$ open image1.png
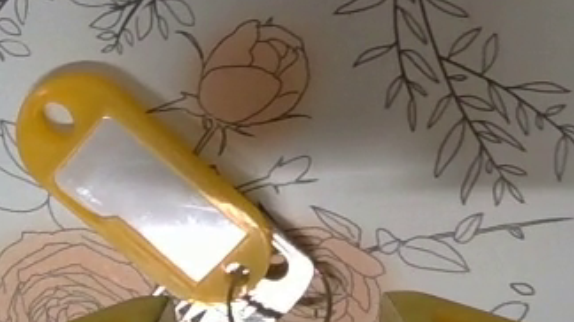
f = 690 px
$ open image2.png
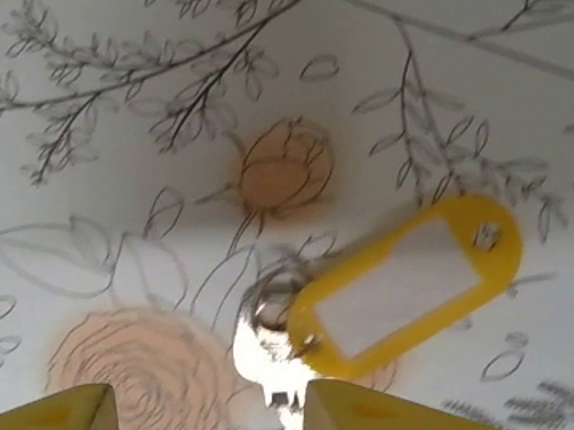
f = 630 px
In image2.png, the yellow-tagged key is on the right.
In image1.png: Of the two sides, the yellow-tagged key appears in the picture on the left.
